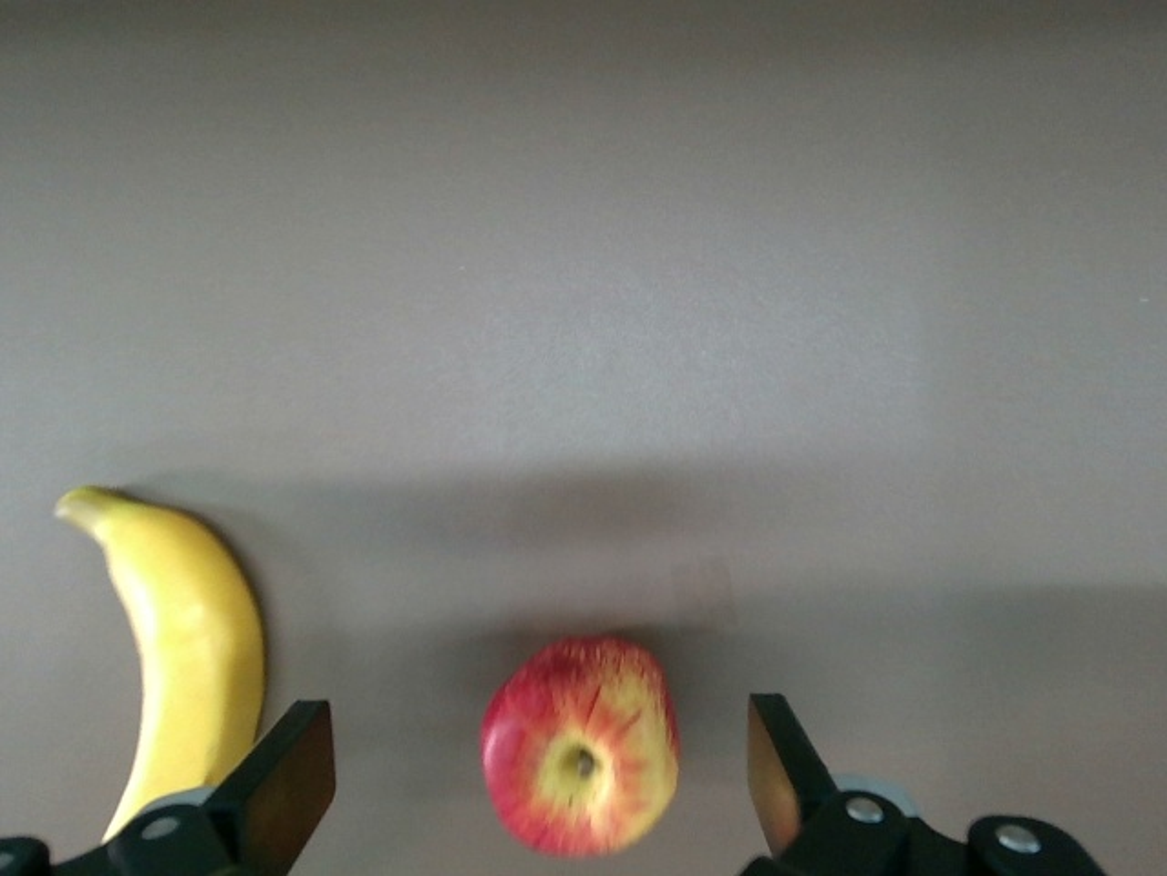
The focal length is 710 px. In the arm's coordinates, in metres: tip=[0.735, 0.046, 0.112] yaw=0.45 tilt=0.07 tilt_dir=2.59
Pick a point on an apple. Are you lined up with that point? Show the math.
Apple: pixel (580, 747)
Spot straight below the gripper: (575, 589)
Gap right in the image ~ 0.003 m
Gap up in the image ~ -0.042 m
Image right, in the arm's axes = (cos(yaw), sin(yaw)) = (cos(0.45), sin(0.45)) = (0.900, 0.435)
Image up, in the arm's axes = (-sin(yaw), cos(yaw)) = (-0.435, 0.900)
Move = gap right * image right + gap up * image up = 0.003 * (0.900, 0.435) + (-0.042) * (-0.435, 0.900) = (0.021, -0.036) m
Target = tip + move = (0.735, 0.046) + (0.021, -0.036) = (0.756, 0.010) m
Distance to move = sqrt(0.021**2 + (-0.036)**2) = 0.042 m
Lined up (within 0.02 m)? 0.042 >= 0.02, so no
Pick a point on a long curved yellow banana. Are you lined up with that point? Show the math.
Long curved yellow banana: pixel (185, 592)
Spot straight below the gripper: (575, 589)
Gap right in the image ~ -0.148 m
Gap up in the image ~ 0.007 m
Image right, in the arm's axes = (cos(yaw), sin(yaw)) = (cos(0.45), sin(0.45)) = (0.900, 0.435)
Image up, in the arm's axes = (-sin(yaw), cos(yaw)) = (-0.435, 0.900)
Move = gap right * image right + gap up * image up = -0.148 * (0.900, 0.435) + 0.007 * (-0.435, 0.900) = (-0.136, -0.058) m
Target = tip + move = (0.735, 0.046) + (-0.136, -0.058) = (0.599, -0.012) m
Distance to move = sqrt((-0.136)**2 + (-0.058)**2) = 0.148 m
Lined up (within 0.02 m)? 0.148 >= 0.02, so no
